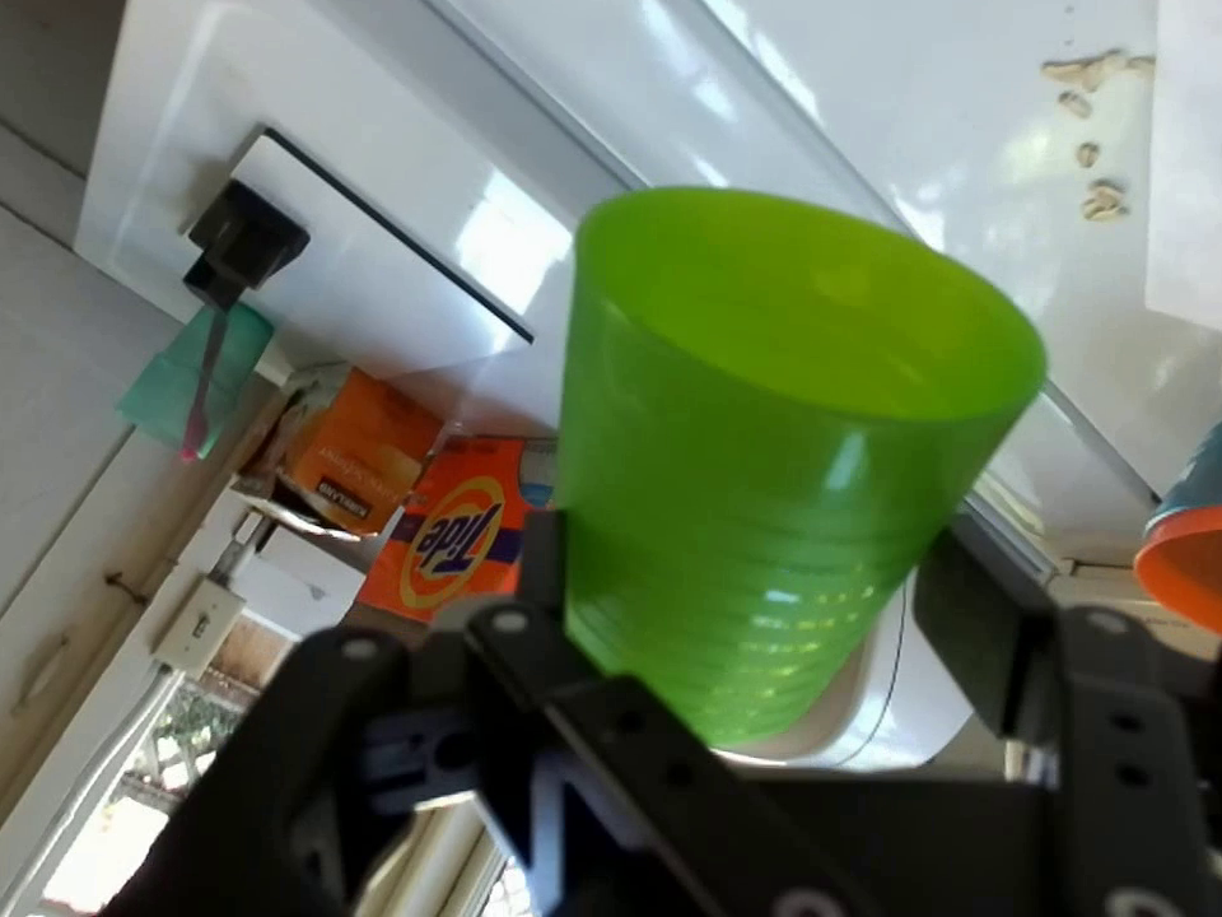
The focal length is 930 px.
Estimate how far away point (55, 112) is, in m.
1.19
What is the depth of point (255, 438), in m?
0.97
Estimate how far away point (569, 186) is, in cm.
45.2
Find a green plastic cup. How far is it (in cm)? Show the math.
Position in the image: (777, 552)
Endpoints: (572, 317), (916, 561)
Span in the image = √((916 - 572)² + (561 - 317)²) = 422 px
True span ≈ 6.5 cm
Distance from the camera = focal length × true span / span in the image = 930 × 6.5 / 422 = 14.3 cm
